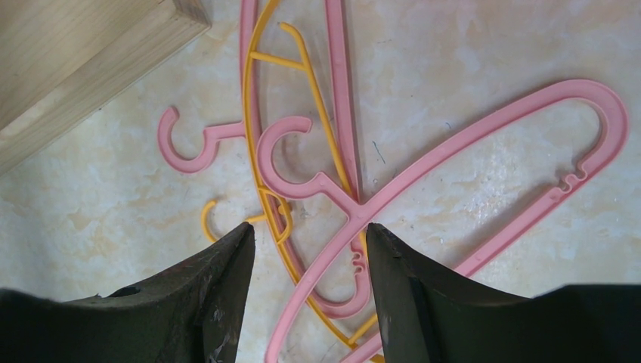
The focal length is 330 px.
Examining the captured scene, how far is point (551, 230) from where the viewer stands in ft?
0.931

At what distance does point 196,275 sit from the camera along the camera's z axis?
8.5 centimetres

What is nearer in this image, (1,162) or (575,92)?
(575,92)

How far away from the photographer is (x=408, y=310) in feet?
0.277

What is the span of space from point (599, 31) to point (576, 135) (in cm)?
8.0

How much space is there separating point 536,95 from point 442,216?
0.128 m

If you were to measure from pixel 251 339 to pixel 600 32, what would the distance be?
453mm

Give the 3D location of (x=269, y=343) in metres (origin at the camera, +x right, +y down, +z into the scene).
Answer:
(-0.056, 0.176, 0.357)

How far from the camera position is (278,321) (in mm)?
345

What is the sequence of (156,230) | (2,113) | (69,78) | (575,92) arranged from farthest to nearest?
(2,113)
(156,230)
(69,78)
(575,92)

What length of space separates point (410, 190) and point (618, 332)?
0.933 feet

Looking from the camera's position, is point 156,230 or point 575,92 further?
point 156,230

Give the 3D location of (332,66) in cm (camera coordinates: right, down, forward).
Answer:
(1.1, -10.9, 30.2)

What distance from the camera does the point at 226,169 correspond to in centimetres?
36.1

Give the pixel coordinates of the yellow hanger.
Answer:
(315,88)

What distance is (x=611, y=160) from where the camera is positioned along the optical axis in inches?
10.13

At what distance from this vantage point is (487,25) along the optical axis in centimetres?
26.8

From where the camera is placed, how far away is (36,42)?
0.394 metres
